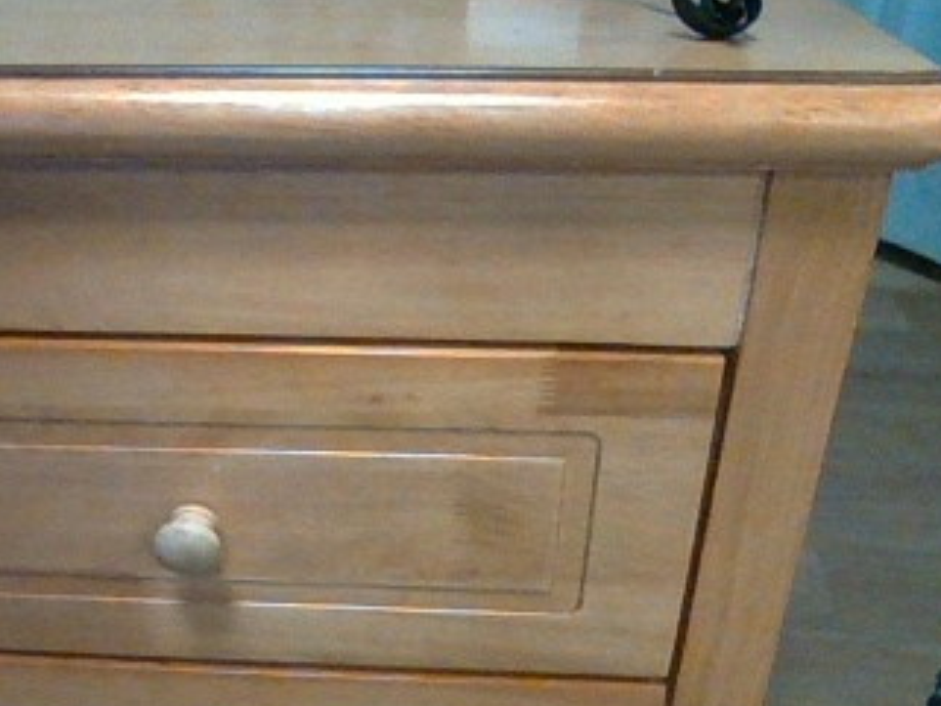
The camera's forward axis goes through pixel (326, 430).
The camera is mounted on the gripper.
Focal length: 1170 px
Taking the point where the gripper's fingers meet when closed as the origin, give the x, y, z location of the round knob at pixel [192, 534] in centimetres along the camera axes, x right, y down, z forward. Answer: (-5.7, 1.5, 32.2)
